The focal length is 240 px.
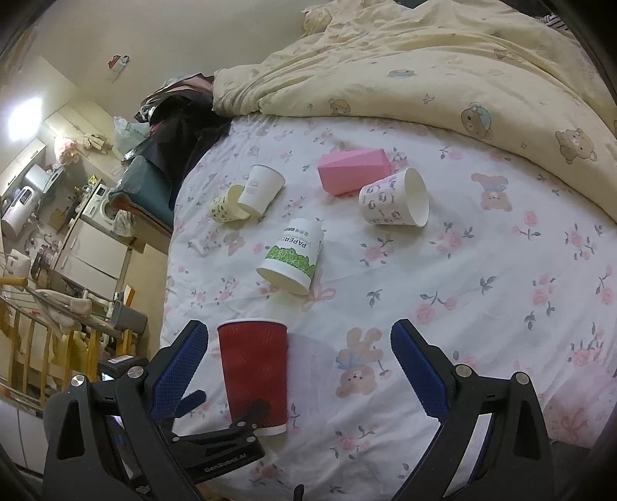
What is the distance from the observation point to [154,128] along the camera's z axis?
2.997ft

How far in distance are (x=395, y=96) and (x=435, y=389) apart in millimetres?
409

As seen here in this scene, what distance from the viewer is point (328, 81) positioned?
1.372 feet

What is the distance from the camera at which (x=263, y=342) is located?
238 millimetres

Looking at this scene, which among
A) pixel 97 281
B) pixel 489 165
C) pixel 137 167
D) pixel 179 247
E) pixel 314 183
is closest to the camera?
pixel 489 165

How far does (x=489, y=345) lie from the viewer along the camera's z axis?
159 mm

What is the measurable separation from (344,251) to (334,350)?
12.8 centimetres

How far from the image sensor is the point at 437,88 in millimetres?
247

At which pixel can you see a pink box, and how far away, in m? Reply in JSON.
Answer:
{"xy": [353, 169], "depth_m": 0.312}

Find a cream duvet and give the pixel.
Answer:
(444,66)

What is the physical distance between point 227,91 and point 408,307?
1090mm

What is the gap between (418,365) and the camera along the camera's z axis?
84mm

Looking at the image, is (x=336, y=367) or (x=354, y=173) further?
(x=354, y=173)

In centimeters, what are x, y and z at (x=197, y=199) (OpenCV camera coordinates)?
(-27.4, -15.5, 58.9)

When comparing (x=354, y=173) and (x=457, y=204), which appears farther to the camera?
(x=354, y=173)

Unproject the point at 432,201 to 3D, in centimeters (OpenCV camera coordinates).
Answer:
(17.0, -7.0, 26.3)

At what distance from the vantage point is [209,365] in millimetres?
322

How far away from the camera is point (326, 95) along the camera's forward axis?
1.390 ft

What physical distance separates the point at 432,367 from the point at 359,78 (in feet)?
1.62
